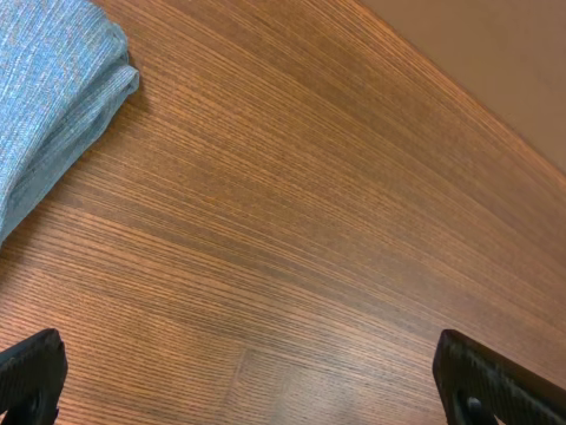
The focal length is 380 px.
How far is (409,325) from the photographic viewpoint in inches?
12.13

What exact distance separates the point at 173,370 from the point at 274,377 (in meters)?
0.067

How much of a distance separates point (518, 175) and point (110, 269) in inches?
15.46

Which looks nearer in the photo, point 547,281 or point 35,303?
point 35,303

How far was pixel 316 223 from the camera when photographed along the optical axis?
275mm

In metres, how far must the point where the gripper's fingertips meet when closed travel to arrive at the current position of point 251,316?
0.152

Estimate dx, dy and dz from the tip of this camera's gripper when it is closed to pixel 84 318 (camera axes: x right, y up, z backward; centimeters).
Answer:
(-9.7, -2.2, -10.0)

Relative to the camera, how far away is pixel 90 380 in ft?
0.633

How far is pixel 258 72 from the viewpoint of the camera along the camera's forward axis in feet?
0.871

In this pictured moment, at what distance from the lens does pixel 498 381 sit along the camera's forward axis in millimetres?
75

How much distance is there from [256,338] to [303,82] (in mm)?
183

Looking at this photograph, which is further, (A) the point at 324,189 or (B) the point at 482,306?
(B) the point at 482,306

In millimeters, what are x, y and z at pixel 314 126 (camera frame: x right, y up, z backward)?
(22, 63, -284)

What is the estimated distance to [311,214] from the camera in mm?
274

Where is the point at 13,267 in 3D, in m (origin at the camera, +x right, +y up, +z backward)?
(-0.135, -0.028, -0.181)

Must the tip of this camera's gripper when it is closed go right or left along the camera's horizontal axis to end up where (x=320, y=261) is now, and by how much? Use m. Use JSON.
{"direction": "right", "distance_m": 0.034}

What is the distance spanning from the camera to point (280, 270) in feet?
0.842

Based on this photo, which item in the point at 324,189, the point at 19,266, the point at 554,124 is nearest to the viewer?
the point at 19,266

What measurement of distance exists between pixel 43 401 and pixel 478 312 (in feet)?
1.161

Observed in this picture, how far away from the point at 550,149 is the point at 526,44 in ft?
0.509

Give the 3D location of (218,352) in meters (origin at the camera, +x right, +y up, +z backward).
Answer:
(-0.039, -0.085, -0.230)

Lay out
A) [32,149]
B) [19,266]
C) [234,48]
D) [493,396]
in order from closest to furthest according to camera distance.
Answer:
1. [493,396]
2. [32,149]
3. [19,266]
4. [234,48]

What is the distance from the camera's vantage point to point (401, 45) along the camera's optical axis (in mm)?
338

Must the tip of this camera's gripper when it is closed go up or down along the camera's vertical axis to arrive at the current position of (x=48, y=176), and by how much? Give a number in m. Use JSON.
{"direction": "up", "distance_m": 0.052}

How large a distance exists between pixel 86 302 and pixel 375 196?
0.216 metres

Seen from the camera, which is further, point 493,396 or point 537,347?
point 537,347

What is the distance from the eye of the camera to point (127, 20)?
224 millimetres
